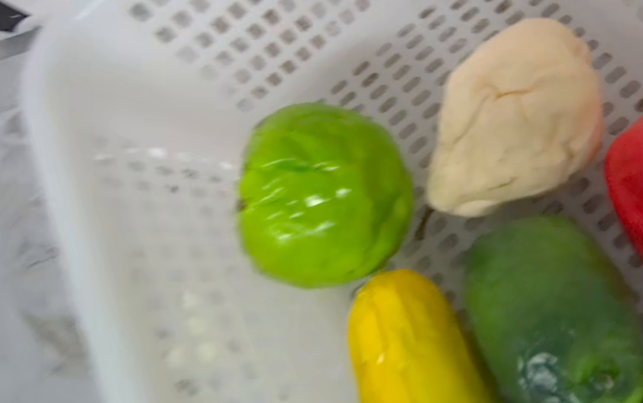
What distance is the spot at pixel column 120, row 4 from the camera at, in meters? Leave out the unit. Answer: 0.235
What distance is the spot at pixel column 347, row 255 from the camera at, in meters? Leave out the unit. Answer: 0.200
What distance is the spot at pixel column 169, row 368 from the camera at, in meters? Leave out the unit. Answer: 0.180
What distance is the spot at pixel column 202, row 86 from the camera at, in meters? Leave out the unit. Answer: 0.270
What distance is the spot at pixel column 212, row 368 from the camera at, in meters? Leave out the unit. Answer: 0.189
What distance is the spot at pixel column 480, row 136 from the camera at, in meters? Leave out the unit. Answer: 0.185
